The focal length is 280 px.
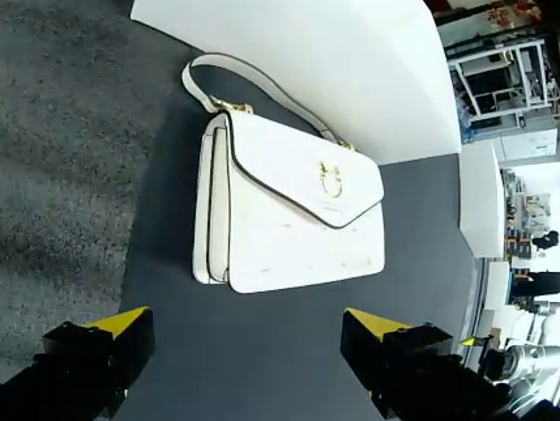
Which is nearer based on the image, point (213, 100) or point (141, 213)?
point (141, 213)

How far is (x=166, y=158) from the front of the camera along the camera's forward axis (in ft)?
0.707

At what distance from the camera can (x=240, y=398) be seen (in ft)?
0.793

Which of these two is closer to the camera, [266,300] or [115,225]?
[115,225]

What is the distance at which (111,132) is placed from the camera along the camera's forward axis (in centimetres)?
18.5

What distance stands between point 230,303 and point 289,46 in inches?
9.46

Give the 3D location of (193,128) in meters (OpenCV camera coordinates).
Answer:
(-0.076, -0.074, 0.233)

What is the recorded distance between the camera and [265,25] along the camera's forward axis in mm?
193

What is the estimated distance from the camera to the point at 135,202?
0.646 feet

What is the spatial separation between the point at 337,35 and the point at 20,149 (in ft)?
0.873

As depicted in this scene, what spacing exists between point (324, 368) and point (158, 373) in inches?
8.71

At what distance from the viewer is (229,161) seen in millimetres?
183

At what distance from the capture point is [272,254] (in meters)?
0.192

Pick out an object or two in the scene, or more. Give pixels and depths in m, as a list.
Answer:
- handbag (286,209): 0.204 m

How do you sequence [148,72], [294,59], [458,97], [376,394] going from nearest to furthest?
1. [376,394]
2. [148,72]
3. [294,59]
4. [458,97]

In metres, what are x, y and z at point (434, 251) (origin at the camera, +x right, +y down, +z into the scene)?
(0.375, 0.094, 0.589)

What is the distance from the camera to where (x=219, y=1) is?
0.171m

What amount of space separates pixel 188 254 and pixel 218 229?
0.211ft
